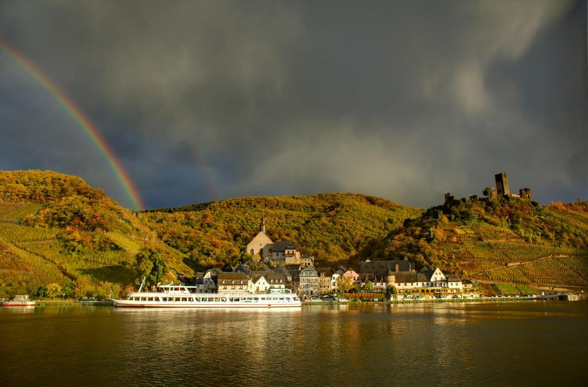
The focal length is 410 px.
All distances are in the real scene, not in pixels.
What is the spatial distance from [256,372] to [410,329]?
26435 millimetres

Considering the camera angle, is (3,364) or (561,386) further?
(3,364)

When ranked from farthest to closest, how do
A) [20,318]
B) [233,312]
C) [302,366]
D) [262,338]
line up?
[233,312] > [20,318] > [262,338] > [302,366]

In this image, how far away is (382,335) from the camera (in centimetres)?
4316

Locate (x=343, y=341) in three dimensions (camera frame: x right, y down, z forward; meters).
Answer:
(4.67, 14.09, 39.28)

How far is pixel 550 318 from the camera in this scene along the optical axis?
205 feet

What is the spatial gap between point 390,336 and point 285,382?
20482 mm

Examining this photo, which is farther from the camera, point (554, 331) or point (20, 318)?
point (20, 318)

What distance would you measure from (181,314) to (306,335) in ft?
120

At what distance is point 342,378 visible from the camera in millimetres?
25375

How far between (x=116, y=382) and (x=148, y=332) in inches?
843

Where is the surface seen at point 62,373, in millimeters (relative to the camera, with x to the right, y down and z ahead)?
(-15034, 11700, 26797)

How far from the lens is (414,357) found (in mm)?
31703

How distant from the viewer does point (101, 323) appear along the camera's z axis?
52812 mm

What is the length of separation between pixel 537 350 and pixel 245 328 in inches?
1211

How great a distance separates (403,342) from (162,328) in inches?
1119

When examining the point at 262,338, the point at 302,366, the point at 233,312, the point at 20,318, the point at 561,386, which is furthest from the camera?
the point at 233,312

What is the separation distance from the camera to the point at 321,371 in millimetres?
27359

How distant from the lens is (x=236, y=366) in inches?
1127

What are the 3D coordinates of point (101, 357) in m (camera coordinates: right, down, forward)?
(-14.78, 12.64, 31.78)

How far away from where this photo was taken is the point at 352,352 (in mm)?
33562

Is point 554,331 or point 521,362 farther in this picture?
point 554,331

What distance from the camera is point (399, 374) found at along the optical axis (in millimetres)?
26484
